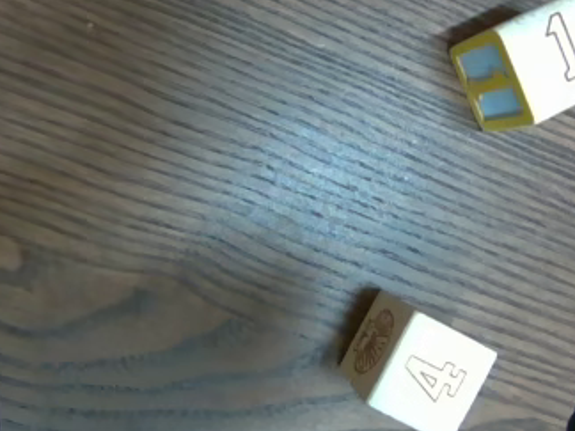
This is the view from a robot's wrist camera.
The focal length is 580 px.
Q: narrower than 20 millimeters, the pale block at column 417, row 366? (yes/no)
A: no
